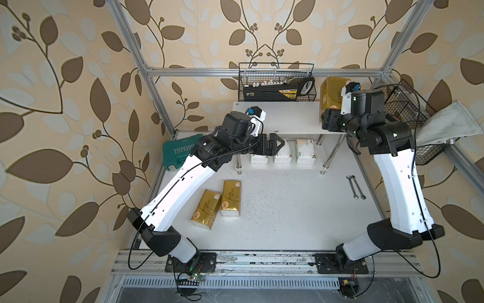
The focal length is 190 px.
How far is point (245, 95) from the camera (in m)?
0.858
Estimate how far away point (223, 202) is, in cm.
84.9
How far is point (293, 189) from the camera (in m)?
0.979
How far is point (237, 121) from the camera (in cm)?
45.2
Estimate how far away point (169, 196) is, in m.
0.417
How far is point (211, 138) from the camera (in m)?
0.480
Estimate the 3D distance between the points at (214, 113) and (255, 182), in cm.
49.9
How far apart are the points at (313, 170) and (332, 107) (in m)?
0.453
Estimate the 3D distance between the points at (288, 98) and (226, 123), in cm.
50.0
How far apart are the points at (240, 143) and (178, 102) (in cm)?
76.1
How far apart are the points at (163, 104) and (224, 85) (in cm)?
39.9
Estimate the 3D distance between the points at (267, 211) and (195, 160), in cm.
57.4
